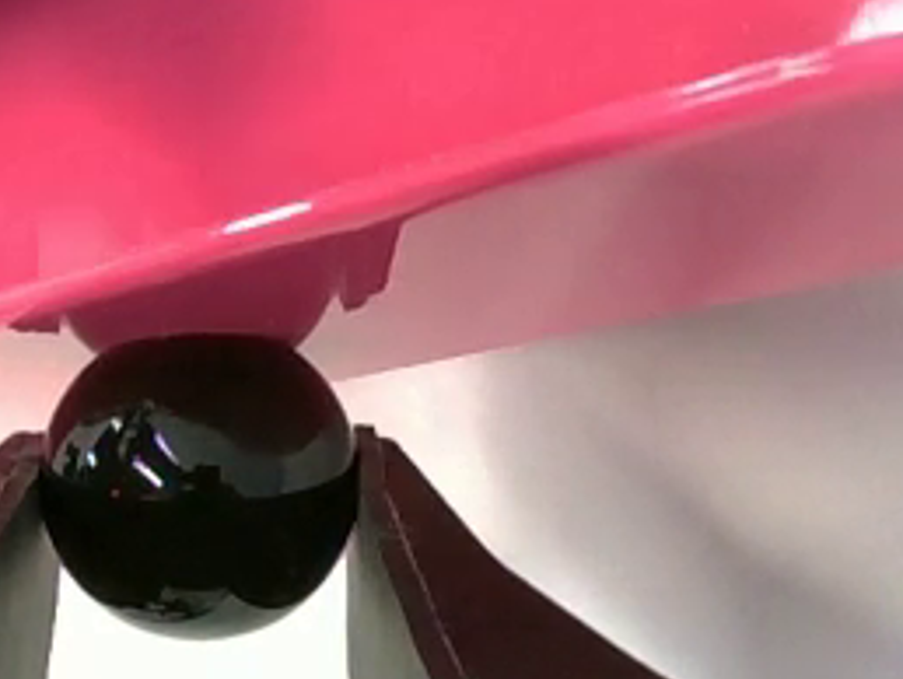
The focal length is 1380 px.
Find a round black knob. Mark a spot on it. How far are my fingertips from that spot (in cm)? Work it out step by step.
Where the fingertips would meet: pixel (205, 471), depth ~ 14.9 cm
Round black knob: pixel (197, 453), depth ~ 11.9 cm
Forward = object depth - fingertip depth = 11.9 - 14.9 = -3.0 cm
Right of the fingertips ~ 0.1 cm
Down from the fingertips ~ -0.5 cm
Total distance = sqrt(forward**2 + right**2 + down**2) = sqrt((-3.0)**2 + 0.1**2 + (-0.5)**2) = 3.0 cm
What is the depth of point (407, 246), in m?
0.11
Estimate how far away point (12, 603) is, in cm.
9.6
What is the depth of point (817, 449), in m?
0.19
